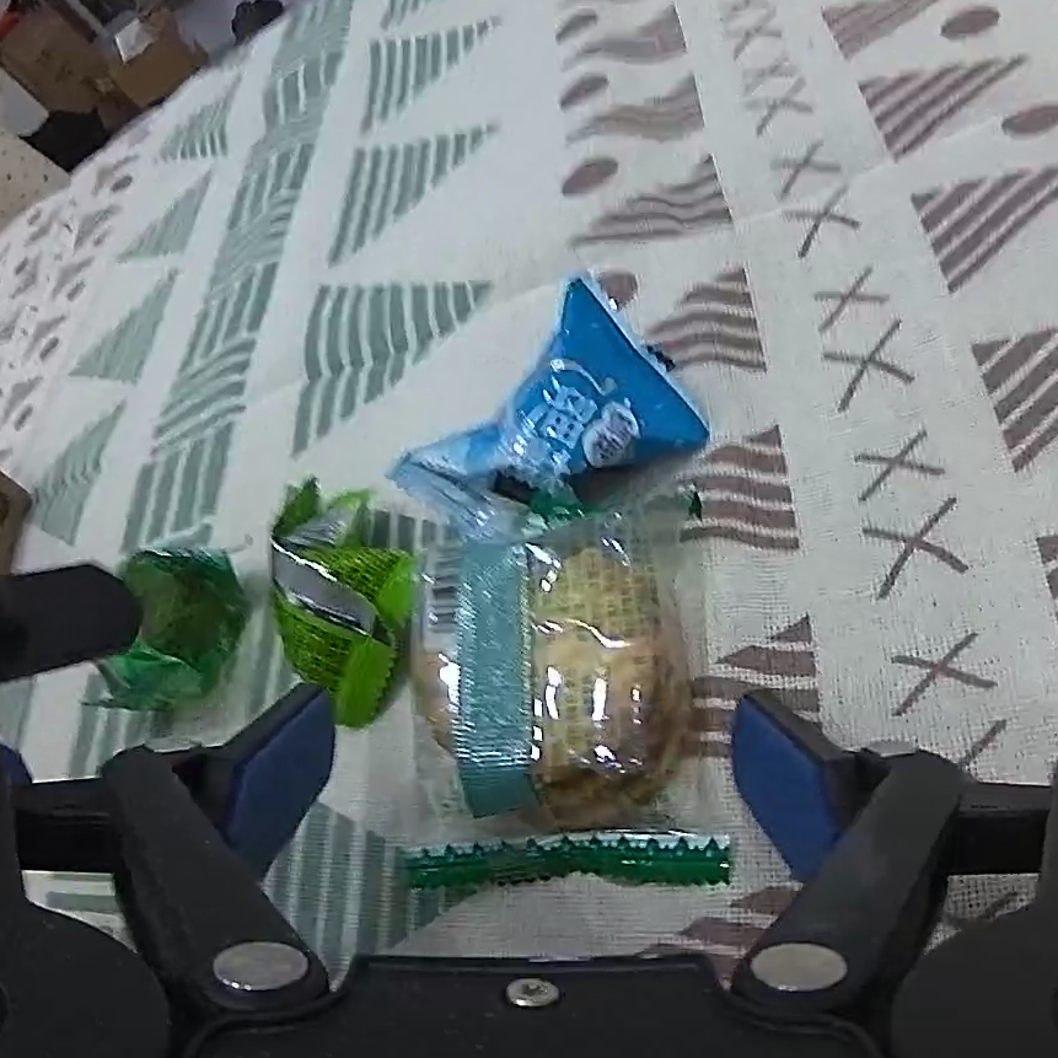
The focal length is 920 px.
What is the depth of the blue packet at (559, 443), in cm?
19.5
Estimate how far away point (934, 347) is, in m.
0.176
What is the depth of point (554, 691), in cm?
15.7
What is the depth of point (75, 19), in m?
2.546
